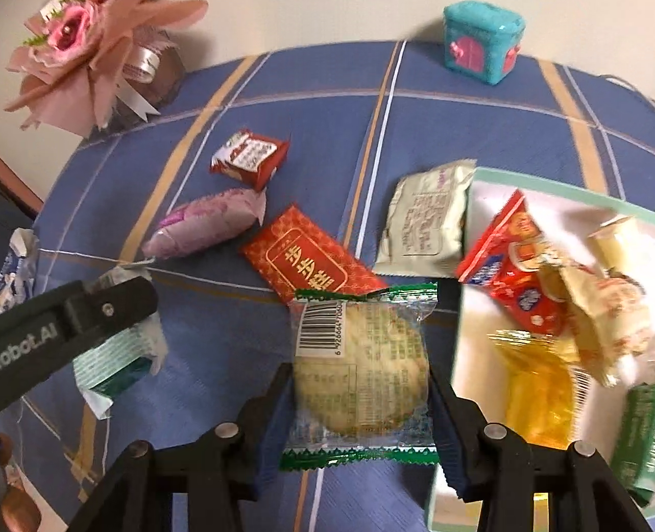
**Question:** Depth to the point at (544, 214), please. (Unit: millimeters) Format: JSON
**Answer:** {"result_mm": 200}

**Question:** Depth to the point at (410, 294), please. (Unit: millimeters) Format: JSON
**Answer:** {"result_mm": 127}

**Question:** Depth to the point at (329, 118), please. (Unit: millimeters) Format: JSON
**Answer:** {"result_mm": 294}

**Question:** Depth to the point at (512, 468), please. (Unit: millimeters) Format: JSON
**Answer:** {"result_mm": 52}

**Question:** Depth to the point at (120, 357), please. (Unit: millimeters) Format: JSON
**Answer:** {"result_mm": 117}

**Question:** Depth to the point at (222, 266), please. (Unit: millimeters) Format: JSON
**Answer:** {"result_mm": 245}

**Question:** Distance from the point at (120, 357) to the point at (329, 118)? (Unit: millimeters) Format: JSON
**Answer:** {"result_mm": 276}

